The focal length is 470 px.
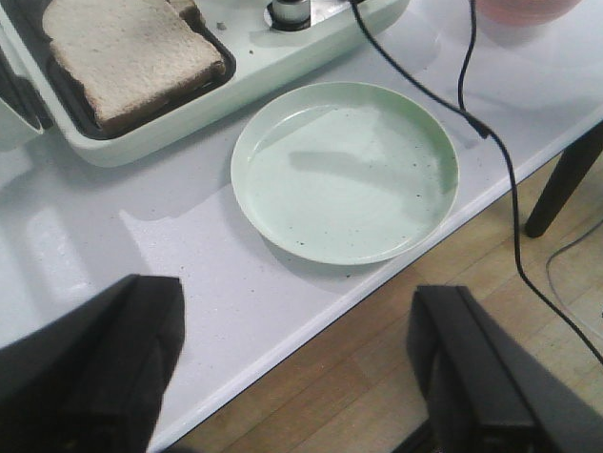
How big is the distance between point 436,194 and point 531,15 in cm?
21.5

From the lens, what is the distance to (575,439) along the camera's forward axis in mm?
68

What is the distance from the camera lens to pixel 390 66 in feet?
1.52

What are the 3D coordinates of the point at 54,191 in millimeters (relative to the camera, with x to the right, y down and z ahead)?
(-210, -30, 399)

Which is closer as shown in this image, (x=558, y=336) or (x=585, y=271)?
(x=558, y=336)

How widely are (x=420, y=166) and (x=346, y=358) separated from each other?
0.79 metres

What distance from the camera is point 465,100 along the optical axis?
1.439ft

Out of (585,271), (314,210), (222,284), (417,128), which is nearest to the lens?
(222,284)

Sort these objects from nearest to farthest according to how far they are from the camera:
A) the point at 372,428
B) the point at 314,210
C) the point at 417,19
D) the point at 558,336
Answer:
1. the point at 314,210
2. the point at 417,19
3. the point at 372,428
4. the point at 558,336

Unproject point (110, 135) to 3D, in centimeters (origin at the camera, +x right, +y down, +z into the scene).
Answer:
(-14.4, -6.8, 35.2)

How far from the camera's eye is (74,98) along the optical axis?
374 mm

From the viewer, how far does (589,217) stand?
1262 mm

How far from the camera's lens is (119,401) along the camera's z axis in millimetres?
76

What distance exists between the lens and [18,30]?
0.41 meters

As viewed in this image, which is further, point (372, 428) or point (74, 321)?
point (372, 428)

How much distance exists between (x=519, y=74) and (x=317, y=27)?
20.6 centimetres

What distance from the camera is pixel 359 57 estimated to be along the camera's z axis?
471 millimetres

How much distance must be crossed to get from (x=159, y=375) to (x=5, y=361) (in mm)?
29

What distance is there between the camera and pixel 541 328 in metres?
1.13

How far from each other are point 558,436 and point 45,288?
0.37 metres

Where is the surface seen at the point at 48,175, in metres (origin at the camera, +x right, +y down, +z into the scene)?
(-0.220, -0.044, 0.407)

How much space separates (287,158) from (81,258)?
0.600 feet
